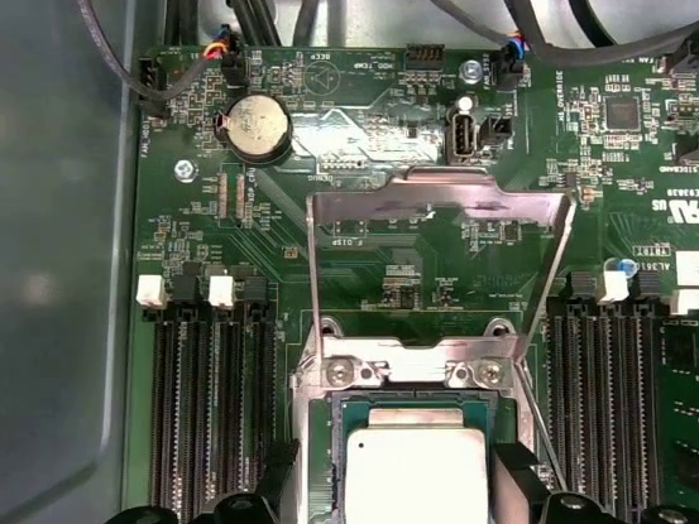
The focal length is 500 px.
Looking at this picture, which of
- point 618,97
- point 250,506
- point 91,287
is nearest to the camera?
point 250,506

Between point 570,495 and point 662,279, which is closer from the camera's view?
point 570,495

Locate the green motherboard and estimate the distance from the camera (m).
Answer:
(173, 243), 0.163 m

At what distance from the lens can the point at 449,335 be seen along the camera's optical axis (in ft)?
0.52

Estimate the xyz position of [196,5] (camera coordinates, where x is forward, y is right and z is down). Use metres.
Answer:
(0.188, -0.057, -0.097)

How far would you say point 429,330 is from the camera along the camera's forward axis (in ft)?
0.52

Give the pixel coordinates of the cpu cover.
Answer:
(439, 191)

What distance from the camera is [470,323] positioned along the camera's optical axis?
160mm

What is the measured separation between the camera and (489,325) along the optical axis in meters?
0.16

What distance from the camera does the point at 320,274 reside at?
0.534 feet

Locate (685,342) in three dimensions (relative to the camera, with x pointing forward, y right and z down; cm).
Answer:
(13.9, 9.7, 2.3)

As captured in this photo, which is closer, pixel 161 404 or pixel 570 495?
pixel 570 495

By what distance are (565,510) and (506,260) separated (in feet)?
0.26

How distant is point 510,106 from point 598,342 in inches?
3.27

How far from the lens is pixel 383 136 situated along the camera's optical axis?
16.6 cm

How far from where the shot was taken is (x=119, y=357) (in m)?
0.15

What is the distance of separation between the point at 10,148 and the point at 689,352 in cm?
18.0

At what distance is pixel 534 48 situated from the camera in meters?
0.15

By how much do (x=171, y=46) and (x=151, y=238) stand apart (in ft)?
0.22
